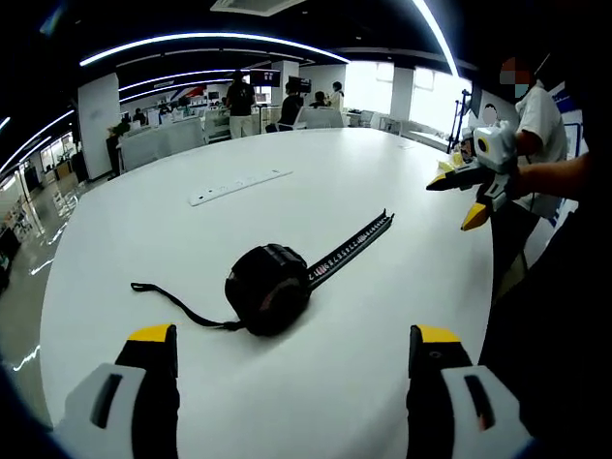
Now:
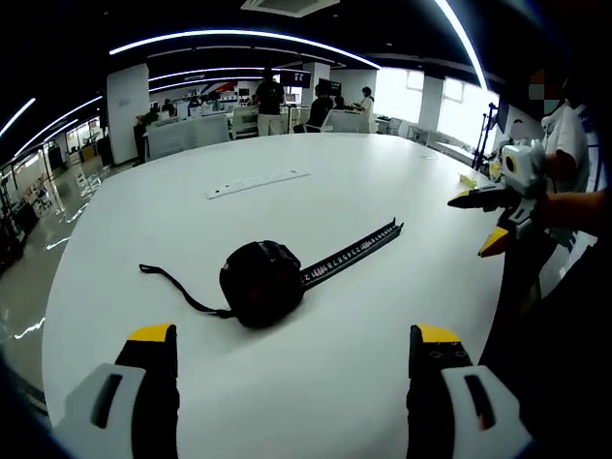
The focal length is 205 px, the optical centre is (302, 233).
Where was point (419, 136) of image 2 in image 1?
[391, 126]
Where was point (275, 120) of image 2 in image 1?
[247, 121]
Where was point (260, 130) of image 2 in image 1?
[233, 132]
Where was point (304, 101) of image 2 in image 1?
[274, 100]
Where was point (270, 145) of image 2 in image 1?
[247, 147]
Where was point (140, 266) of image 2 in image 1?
[132, 285]
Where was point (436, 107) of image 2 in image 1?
[407, 96]
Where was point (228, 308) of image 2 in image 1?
[236, 319]
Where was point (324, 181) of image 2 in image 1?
[308, 178]
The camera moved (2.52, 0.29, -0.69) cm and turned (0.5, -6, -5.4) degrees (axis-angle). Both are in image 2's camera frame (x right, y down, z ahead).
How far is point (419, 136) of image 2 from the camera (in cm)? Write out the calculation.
In image 1: (391, 126)
Lens distortion: too large to triangulate
Depth: about 435.6 cm
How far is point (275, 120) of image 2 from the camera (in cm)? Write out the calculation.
In image 1: (247, 121)
Lens distortion: too large to triangulate
Depth: about 277.7 cm
